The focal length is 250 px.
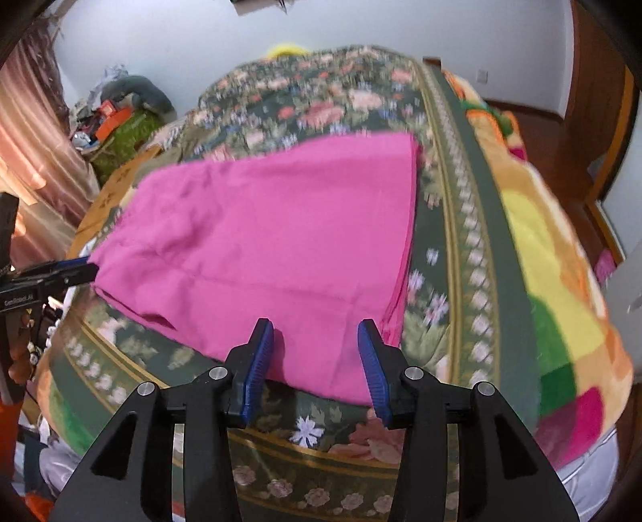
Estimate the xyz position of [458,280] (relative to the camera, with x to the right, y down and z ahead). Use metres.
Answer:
(0.100, 0.010, 0.151)

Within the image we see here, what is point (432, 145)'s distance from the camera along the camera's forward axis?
0.794 feet

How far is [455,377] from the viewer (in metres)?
0.113

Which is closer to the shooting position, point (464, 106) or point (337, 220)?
point (337, 220)

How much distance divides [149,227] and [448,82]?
507 mm

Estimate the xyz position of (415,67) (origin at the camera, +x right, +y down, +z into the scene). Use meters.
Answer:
(0.206, -0.405, 0.351)

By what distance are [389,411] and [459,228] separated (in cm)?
16.5

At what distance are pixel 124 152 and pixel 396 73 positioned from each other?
1.566 m

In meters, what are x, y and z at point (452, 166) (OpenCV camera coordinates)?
(0.147, -0.105, 0.216)

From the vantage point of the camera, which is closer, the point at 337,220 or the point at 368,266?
the point at 368,266

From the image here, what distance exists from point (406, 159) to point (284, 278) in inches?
5.87

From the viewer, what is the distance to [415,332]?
0.427 ft

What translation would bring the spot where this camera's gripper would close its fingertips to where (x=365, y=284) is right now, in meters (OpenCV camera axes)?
(0.030, -0.026, 0.015)

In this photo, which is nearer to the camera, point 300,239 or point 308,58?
point 300,239

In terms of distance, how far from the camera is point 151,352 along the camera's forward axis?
4.95 inches

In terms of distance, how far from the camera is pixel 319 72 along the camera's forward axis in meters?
0.483

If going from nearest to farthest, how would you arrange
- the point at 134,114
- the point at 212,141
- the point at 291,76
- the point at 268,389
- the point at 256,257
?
the point at 268,389
the point at 256,257
the point at 212,141
the point at 291,76
the point at 134,114

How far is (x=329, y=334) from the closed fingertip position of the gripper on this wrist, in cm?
0.8

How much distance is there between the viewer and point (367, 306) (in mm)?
135

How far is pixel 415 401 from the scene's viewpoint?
65 mm

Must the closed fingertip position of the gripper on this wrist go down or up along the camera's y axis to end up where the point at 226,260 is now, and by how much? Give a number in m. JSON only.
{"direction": "up", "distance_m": 0.040}

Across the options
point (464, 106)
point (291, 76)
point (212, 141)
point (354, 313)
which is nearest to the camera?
point (354, 313)

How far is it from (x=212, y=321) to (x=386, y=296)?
0.340ft

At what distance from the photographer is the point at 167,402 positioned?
6.3 cm

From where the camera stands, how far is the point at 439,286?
0.149 m

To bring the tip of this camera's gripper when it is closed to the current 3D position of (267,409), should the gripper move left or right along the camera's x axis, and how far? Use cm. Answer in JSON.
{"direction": "left", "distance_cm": 2.3}

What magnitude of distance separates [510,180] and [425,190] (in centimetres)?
12.1
